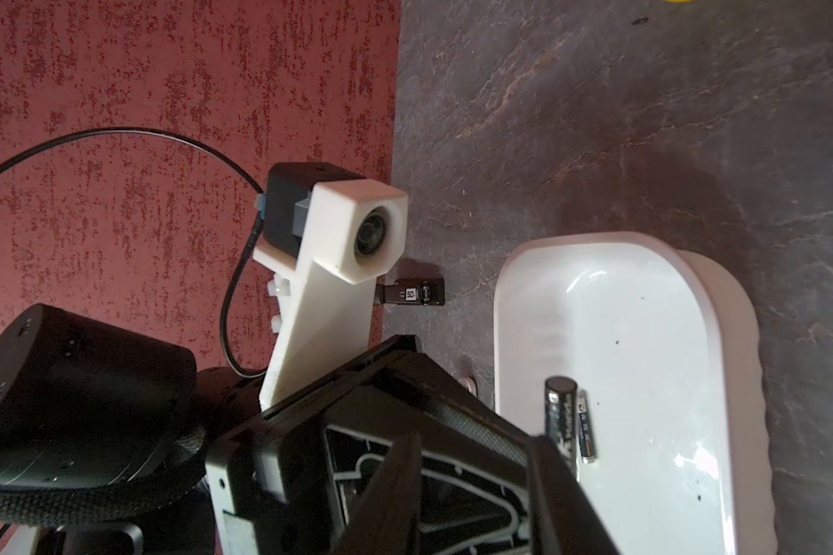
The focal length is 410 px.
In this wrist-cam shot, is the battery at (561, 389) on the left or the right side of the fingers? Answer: right
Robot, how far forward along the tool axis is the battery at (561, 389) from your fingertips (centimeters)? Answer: 2.7 centimeters
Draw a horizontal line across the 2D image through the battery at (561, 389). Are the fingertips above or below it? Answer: below
